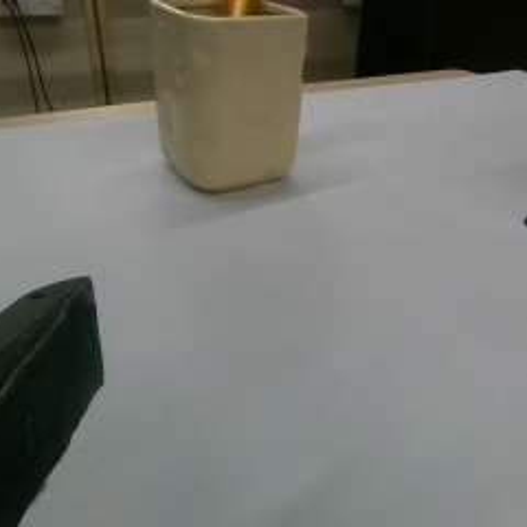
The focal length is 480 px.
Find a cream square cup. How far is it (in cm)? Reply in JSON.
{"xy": [229, 60], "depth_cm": 26.9}
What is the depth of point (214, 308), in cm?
22.8
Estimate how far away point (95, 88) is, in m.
1.417
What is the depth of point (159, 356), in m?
0.201
